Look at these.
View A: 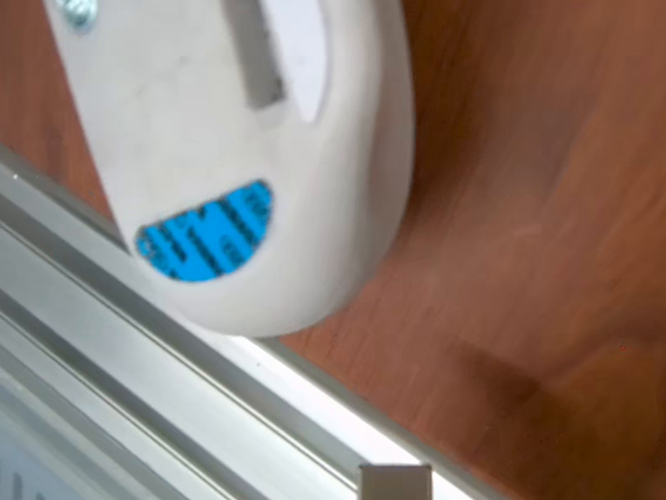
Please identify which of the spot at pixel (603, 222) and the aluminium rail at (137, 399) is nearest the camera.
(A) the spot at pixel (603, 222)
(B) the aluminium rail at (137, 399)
A

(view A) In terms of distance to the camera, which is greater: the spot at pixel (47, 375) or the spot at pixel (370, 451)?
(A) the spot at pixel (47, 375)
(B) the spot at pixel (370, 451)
A

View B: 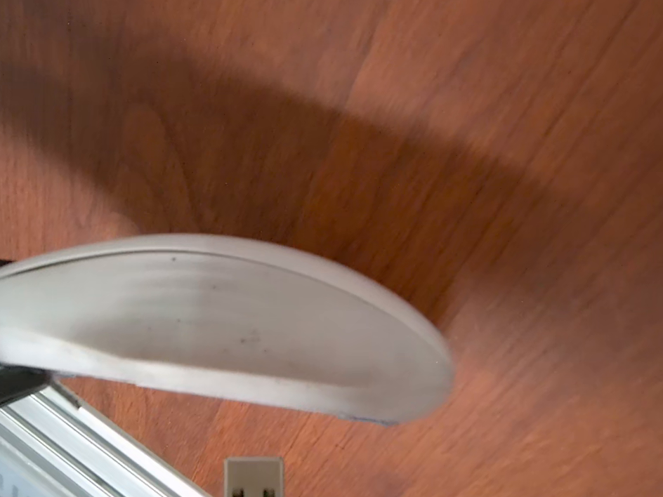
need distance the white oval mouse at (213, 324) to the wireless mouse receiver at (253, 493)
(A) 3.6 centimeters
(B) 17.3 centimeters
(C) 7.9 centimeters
A

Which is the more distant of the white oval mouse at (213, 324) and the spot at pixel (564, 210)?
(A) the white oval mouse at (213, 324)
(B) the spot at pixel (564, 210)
B

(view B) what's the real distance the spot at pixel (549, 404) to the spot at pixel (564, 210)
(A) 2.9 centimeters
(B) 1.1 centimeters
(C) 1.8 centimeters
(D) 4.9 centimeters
D

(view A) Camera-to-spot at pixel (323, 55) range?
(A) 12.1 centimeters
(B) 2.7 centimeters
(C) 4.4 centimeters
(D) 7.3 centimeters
D

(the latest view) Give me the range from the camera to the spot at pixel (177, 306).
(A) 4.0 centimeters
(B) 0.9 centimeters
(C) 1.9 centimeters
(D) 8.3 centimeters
D

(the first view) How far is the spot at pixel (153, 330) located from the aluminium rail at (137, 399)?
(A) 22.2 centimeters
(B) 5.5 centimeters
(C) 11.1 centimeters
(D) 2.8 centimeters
D

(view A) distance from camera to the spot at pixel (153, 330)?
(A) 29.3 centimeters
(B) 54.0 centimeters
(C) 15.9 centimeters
C

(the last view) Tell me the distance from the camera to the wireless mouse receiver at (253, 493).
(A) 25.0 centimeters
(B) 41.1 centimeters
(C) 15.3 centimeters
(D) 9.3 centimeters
D

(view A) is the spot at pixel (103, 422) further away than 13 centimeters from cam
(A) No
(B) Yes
B

